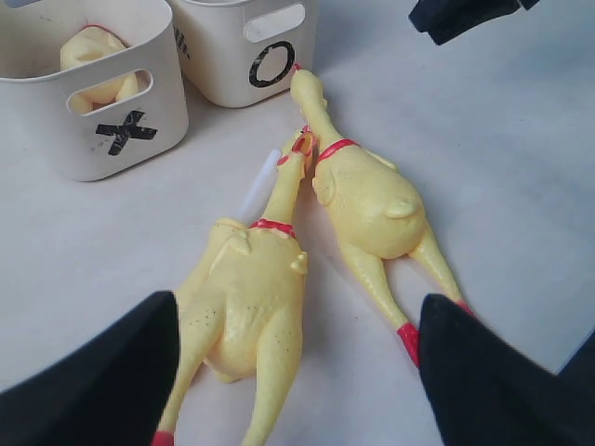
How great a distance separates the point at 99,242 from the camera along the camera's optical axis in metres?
0.455

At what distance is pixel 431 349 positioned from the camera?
0.109 meters

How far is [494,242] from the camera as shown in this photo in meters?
0.455

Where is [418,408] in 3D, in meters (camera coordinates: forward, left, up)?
(0.359, -0.095, -0.160)

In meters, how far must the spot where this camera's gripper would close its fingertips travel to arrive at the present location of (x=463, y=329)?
0.041

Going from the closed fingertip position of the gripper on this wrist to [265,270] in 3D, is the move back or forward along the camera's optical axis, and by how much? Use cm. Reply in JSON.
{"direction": "forward", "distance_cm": 23.8}

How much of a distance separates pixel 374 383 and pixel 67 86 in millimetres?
359

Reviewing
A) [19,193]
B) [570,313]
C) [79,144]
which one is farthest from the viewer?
[19,193]

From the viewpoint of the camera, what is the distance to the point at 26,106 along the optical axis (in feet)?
1.329

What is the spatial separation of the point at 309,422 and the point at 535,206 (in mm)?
317

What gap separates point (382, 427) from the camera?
1.150 ft

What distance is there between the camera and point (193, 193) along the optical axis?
0.495 metres

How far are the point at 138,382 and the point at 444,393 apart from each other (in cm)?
6.5

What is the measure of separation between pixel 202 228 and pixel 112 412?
15.38 inches

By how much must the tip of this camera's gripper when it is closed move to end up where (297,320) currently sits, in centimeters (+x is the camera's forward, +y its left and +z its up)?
(22.3, 0.1, -5.6)

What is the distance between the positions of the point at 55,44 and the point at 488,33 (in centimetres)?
60.5

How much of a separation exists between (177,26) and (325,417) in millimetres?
419

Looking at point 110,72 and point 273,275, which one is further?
point 110,72

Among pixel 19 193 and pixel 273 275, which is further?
pixel 19 193

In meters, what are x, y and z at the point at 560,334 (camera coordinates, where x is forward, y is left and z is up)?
(0.395, -0.225, -0.114)

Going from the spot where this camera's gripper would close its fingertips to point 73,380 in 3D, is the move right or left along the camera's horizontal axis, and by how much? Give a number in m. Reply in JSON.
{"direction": "left", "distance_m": 0.038}

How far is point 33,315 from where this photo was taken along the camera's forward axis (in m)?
0.408

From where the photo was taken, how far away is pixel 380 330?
398 mm

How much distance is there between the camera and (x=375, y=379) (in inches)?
14.67

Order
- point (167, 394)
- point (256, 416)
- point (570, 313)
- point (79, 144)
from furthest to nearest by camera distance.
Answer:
point (79, 144) → point (570, 313) → point (256, 416) → point (167, 394)

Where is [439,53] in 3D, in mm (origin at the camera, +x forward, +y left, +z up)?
(658, -204, 213)

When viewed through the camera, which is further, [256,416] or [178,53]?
[178,53]
